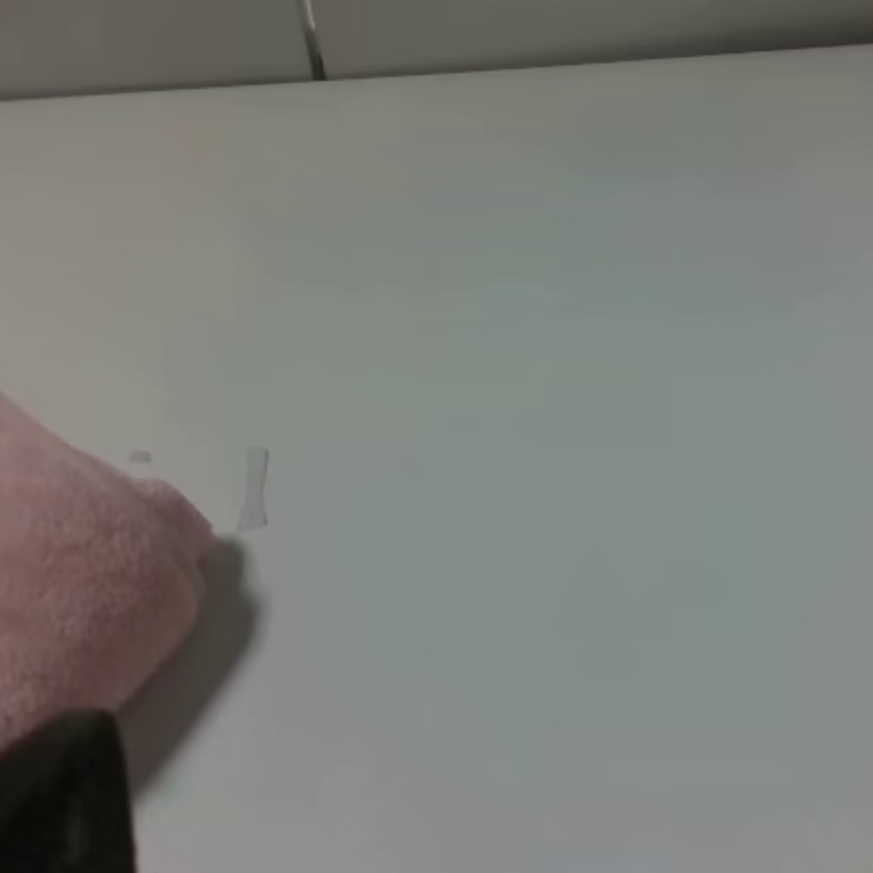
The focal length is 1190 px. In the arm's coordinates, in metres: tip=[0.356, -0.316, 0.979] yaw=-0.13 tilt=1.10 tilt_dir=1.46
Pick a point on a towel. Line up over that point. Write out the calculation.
Towel: pixel (30, 596)
Spot straight below the gripper: below the picture
Gap right in the picture ≈ -0.171 m
Gap up in the picture ≈ 0.164 m
Picture right, in the arm's axes = (cos(yaw), sin(yaw)) = (cos(-0.13), sin(-0.13)) = (0.992, -0.130)
Picture up, in the arm's axes = (-sin(yaw), cos(yaw)) = (0.130, 0.992)
Move = gap right × picture right + gap up × picture up = -0.171 × (0.992, -0.130) + 0.164 × (0.130, 0.992) = (-0.148, 0.185) m
Target = tip + move = (0.356, -0.316) + (-0.148, 0.185) = (0.208, -0.131) m
Distance to move = √((-0.148)² + 0.185²) = 0.237 m
Lined up to begin with (within 0.02 m)? 0.237 ≥ 0.02, so no
